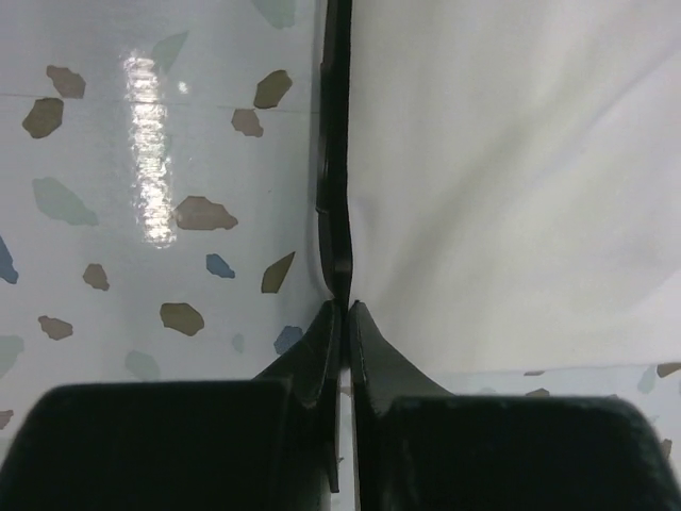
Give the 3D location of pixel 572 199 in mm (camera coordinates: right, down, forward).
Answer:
(85, -24, 158)

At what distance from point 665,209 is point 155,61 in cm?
19.3

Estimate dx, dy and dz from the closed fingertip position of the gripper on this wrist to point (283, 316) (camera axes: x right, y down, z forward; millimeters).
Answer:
(-23, 3, 8)

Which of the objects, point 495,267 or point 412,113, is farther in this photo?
point 495,267

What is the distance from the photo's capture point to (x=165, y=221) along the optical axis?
137 millimetres

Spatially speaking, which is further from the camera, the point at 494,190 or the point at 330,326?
the point at 494,190

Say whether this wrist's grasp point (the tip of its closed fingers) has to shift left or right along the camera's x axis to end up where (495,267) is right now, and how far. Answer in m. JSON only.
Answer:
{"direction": "right", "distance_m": 0.058}

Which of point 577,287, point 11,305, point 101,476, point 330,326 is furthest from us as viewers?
point 577,287

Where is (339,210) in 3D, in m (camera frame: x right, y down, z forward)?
(-0.003, -0.018, 0.144)

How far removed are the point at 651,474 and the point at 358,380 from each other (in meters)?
0.06

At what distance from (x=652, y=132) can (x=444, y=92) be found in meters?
0.08

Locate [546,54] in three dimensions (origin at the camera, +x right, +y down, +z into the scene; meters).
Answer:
(0.067, -0.070, 0.140)

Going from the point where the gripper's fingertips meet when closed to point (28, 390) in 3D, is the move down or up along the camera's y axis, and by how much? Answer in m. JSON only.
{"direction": "down", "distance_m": 0.028}

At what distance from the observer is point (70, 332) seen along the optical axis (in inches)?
5.68

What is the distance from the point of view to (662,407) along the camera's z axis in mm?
212

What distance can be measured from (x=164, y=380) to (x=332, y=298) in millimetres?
74

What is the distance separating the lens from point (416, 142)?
14.1 cm

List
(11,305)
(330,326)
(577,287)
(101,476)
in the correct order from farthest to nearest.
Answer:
(577,287), (11,305), (330,326), (101,476)

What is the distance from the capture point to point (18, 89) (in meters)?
0.12

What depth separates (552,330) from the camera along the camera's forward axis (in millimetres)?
180

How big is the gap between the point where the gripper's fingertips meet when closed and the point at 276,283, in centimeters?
2.7

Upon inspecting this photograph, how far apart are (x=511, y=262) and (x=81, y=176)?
0.15 metres

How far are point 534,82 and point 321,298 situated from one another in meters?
0.11

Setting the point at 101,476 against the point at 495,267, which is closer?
the point at 101,476

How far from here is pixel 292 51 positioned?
0.416ft

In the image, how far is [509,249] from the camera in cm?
16.0

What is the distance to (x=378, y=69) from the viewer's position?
5.20 inches
